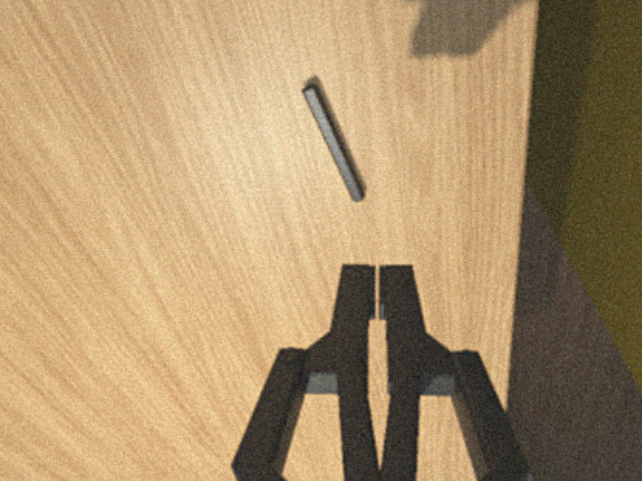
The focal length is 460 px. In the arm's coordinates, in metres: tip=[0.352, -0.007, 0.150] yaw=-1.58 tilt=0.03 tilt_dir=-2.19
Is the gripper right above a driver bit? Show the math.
Driver bit: pixel (333, 141)
Where the gripper would land: (370, 148)
Error right in the image ≈ -0.017 m
Error up in the image ≈ 0.007 m
Image right, in the arm's axes = (cos(yaw), sin(yaw)) = (cos(-1.58), sin(-1.58)) = (-0.009, -1.000)
Image up, in the arm's axes = (-sin(yaw), cos(yaw)) = (1.000, -0.009)
Move = error right · image right + error up · image up = -0.017 · (-0.009, -1.000) + 0.007 · (1.000, -0.009) = (0.007, 0.017) m
New position = tip + move = (0.352, -0.007) + (0.007, 0.017) = (0.359, 0.010) m
Distance to move = √(0.007² + 0.017²) = 0.018 m
Lined up (within 0.02 m)? 0.018 < 0.02, so yes
